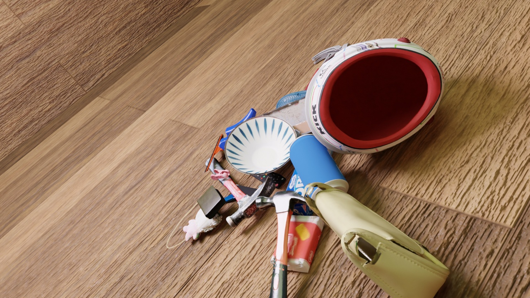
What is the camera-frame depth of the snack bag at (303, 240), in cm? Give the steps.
Edge pixels: (308, 215), (300, 272)
True span parallel to the image plane ≈ 11.4 cm
Span in pixels = sqrt((308 - 300)^2 + (272 - 215)^2) = 58 px
Focal length ≈ 380 px
Distance = focal length * true span / span in pixels = 380 * 11.4 / 58 = 74.7 cm
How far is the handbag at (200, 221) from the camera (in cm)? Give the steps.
Edge pixels: (217, 190), (166, 248)
True span parallel to the image plane ≈ 18.6 cm
Span in pixels = sqrt((217 - 166)^2 + (248 - 190)^2) = 77 px
Distance = focal length * true span / span in pixels = 380 * 18.6 / 77 = 91.8 cm
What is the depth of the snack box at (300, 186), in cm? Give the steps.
Edge pixels: (328, 149), (308, 216)
True span parallel to the image plane ≈ 15.8 cm
Span in pixels = sqrt((328 - 308)^2 + (216 - 149)^2) = 70 px
Distance = focal length * true span / span in pixels = 380 * 15.8 / 70 = 85.8 cm
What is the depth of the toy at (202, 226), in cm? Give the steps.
Edge pixels: (185, 240), (221, 216)
True span parallel to the image plane ≈ 10.9 cm
Span in pixels = sqrt((221 - 185)^2 + (240 - 216)^2) = 43 px
Distance = focal length * true span / span in pixels = 380 * 10.9 / 43 = 96.3 cm
